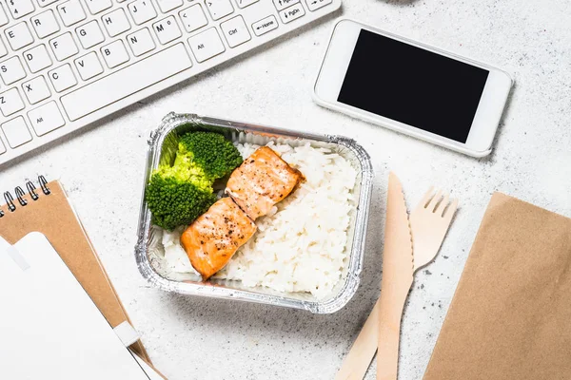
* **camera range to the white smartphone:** 567 millimeters
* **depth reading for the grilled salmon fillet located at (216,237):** 527 millimeters
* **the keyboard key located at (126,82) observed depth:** 553 millimeters
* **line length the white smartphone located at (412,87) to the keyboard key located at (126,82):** 191 millimeters
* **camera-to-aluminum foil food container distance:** 541 millimeters
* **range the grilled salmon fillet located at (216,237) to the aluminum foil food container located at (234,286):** 37 millimeters
